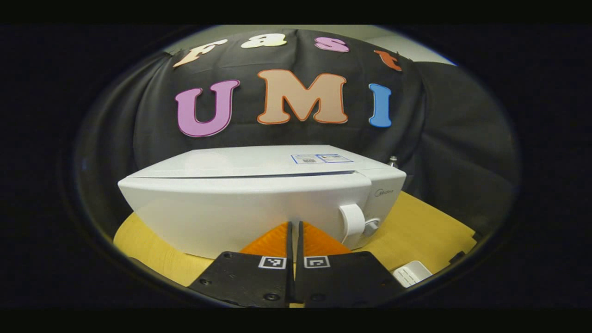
**Looking at this photo, what's the depth of the white handle in centimeters? Roughly is fine.**
13 centimetres

**Where in the image can you see the white microwave?**
(259, 199)

